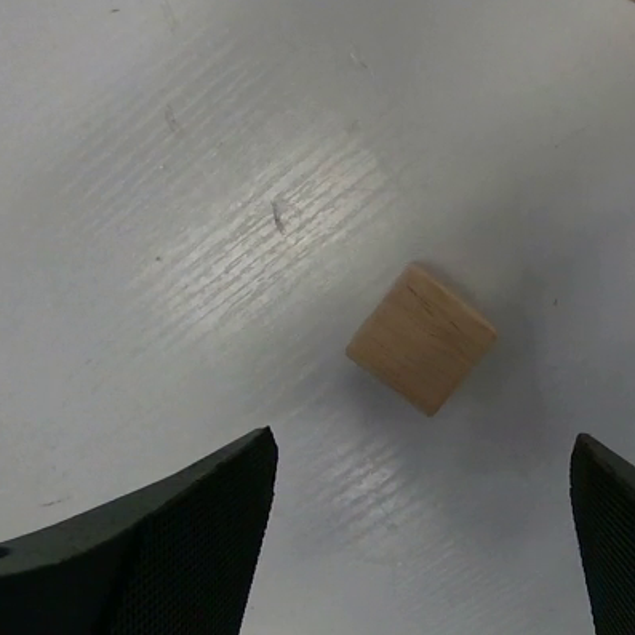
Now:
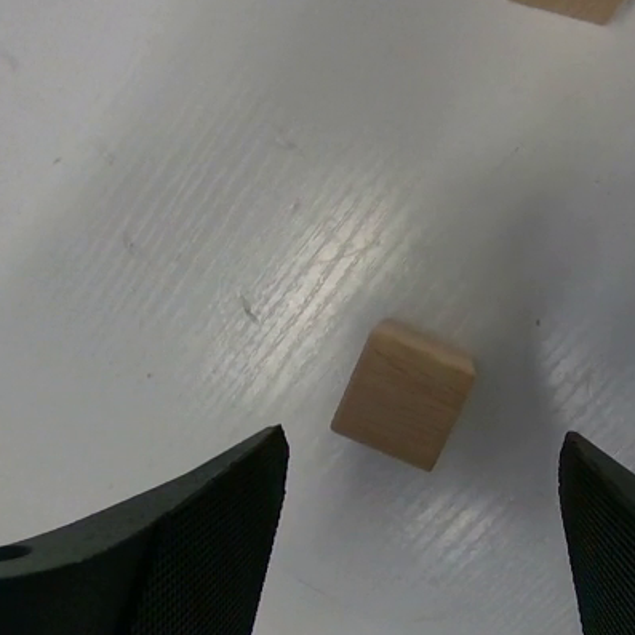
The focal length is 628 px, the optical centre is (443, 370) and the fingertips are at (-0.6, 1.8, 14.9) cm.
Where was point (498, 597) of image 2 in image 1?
[453, 551]
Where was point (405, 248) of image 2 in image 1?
[449, 197]
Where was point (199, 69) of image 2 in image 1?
out of view
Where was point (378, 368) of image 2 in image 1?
[407, 304]
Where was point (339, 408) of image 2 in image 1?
[357, 335]
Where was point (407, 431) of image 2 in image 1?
[419, 372]
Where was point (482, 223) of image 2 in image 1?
[529, 193]
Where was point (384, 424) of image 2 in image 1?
[401, 360]
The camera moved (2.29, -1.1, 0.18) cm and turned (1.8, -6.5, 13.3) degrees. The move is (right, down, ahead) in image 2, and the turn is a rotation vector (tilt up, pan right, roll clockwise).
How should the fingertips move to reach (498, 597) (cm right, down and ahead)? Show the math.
Same point in image 1: (453, 551)
Lens distortion: small
With the camera's turn undone = (453, 551) rotated by (-1.8, 6.5, -13.3) degrees = (569, 559)
Parallax in x = 569 - 498 = 71 px
Pixels from centre = 569 - 443 = 126 px
Depth = (focal length * move right - pixels from centre * move ahead) / parallax = (628 * 2.29 - 126 * 0.18) / 71 = (1438.12 - 22.68) / 71 = 1415.44 / 71 = 19.9 cm
Right of the camera = (x - centre x) * depth / focal length = (498 - 443) * 19.9 / 628 = 1.7 cm
Down from the camera = (y - centre y) * depth / focal length = (597 - 370) * 19.9 / 628 = 7.2 cm
Offset = (right, down, depth) - fingertips = (1.7, 7.2, 19.9) - (-0.6, 1.8, 14.9) = (2.3, 5.4, 5.0) cm
Between the fingers? no
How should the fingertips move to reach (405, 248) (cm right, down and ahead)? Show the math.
Same point in image 1: (449, 197)
Lens distortion: small
With the camera's turn undone = (449, 197) rotated by (-1.8, 6.5, -13.3) degrees = (482, 212)
Parallax in x = 482 - 405 = 77 px
Pixels from centre = 482 - 443 = 39 px
Depth = (focal length * move right - pixels from centre * move ahead) / parallax = (628 * 2.29 - 39 * 0.18) / 77 = (1438.12 - 7.02) / 77 = 1431.1 / 77 = 18.6 cm
Right of the camera = (x - centre x) * depth / focal length = (405 - 443) * 18.6 / 628 = -1.1 cm
Down from the camera = (y - centre y) * depth / focal length = (248 - 370) * 18.6 / 628 = -3.6 cm
Offset = (right, down, depth) - fingertips = (-1.1, -3.6, 18.6) - (-0.6, 1.8, 14.9) = (-0.5, -5.4, 3.7) cm
Between the fingers? no
